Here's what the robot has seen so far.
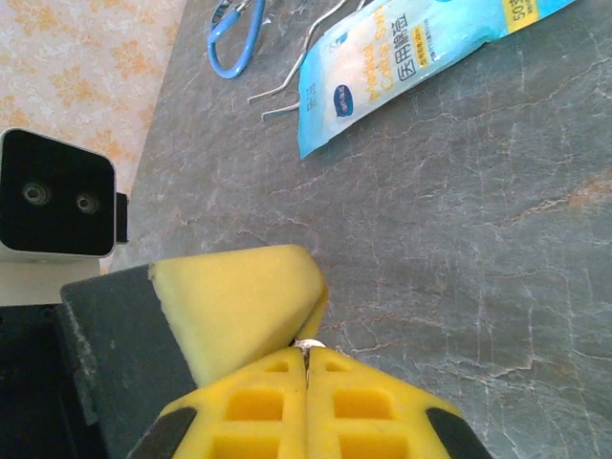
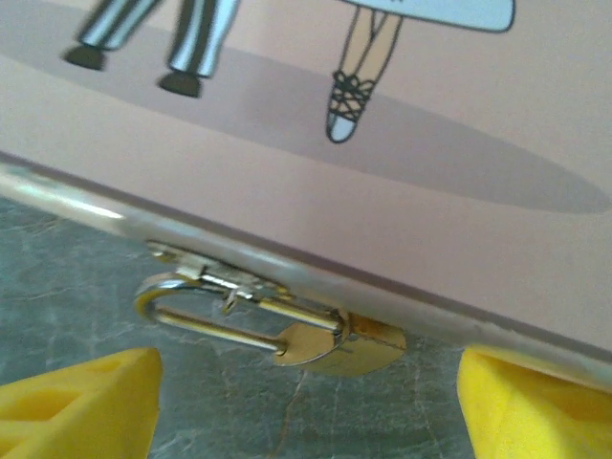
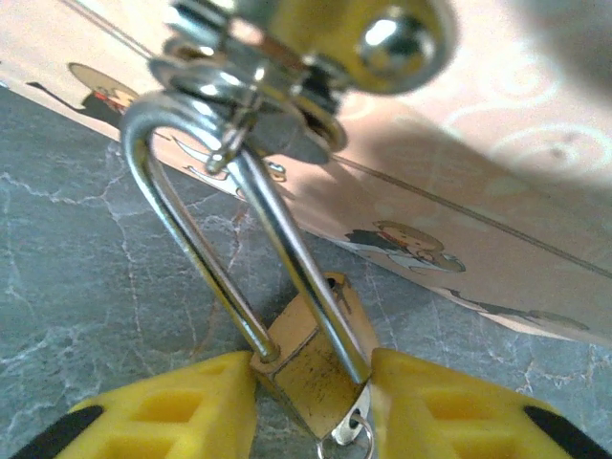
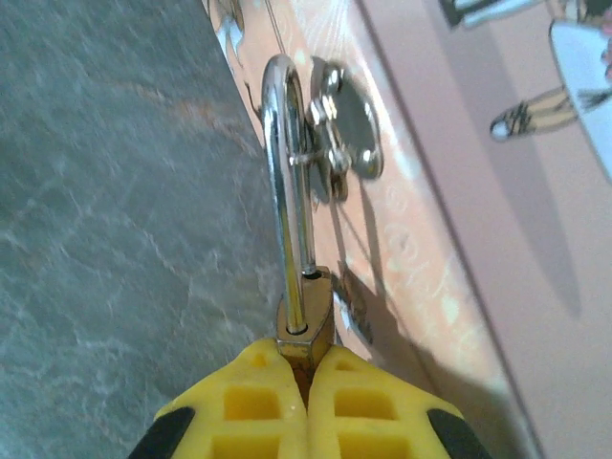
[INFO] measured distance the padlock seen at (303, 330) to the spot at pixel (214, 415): 0.026 m.
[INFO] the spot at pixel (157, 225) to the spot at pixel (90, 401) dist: 0.059 m.
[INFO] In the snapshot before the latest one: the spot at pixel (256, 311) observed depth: 0.096 m.
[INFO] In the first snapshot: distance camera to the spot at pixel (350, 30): 0.252 m.
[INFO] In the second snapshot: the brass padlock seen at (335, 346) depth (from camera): 0.092 m.
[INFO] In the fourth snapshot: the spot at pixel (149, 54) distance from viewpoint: 0.134 m.
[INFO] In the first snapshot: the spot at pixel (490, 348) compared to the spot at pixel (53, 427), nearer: The spot at pixel (53, 427).
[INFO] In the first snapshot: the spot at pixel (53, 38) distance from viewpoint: 0.509 m.
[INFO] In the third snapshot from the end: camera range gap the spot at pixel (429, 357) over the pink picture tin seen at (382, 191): 0.074 m.
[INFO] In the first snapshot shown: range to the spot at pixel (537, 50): 0.176 m.
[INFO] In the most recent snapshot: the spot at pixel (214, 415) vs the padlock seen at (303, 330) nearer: The spot at pixel (214, 415).
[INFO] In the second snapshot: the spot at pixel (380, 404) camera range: 0.123 m.
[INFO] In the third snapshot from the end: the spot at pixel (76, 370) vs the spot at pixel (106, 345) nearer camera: The spot at pixel (76, 370).
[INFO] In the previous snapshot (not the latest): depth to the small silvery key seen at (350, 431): 0.100 m.
